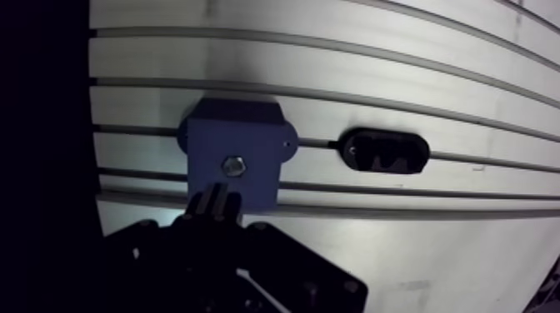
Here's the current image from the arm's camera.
The straight-line distance between the surface at (495, 132) and the surface at (287, 131) is 26.4 cm.
The straight-line distance between the surface at (306, 149) and the surface at (102, 146) is 21.8 cm.
The straight-line distance between the surface at (272, 101) and the surface at (362, 25) is 11.5 cm.
The camera depth at the surface at (306, 149) is 32.4 cm.
Measured from the camera, the farther of the surface at (466, 272) and the surface at (362, 25) is the surface at (466, 272).
The surface at (495, 132) appears at a camera distance of 33.0 cm.
